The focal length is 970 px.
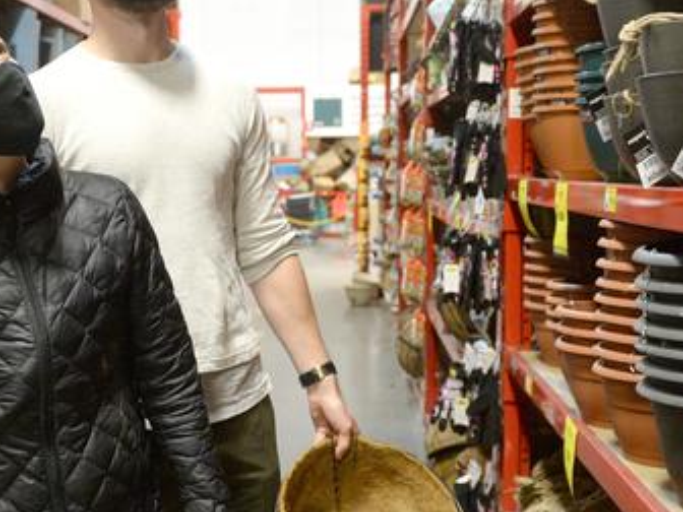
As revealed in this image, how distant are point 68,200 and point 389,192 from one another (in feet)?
19.3

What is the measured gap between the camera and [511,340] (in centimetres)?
247

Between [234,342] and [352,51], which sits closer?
[234,342]

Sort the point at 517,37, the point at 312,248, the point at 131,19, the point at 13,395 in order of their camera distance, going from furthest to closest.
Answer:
the point at 312,248 > the point at 517,37 > the point at 131,19 > the point at 13,395

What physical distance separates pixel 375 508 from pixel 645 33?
3.99 feet

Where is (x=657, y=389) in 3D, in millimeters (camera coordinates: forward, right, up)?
(1304, 408, -172)

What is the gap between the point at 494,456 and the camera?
8.78 ft

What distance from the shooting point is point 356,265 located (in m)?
10.7

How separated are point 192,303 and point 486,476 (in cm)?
148

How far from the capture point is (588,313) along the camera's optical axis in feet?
5.50

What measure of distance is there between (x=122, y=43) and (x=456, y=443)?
2.30 m

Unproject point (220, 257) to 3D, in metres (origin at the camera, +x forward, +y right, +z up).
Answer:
(1.73, -0.22, 0.00)

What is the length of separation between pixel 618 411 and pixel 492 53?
4.57ft

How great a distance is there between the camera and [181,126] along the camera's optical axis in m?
1.67

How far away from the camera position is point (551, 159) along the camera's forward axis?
2.06 metres

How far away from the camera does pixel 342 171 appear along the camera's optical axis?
528 inches

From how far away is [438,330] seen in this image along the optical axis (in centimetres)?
390

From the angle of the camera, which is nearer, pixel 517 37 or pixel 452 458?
pixel 517 37

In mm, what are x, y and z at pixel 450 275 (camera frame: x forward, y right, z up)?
(3277, 358, -64)

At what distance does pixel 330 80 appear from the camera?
42.4 ft

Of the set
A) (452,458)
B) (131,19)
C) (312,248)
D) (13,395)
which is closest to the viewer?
(13,395)

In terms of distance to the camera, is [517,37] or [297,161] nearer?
[517,37]

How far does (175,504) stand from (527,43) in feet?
4.60
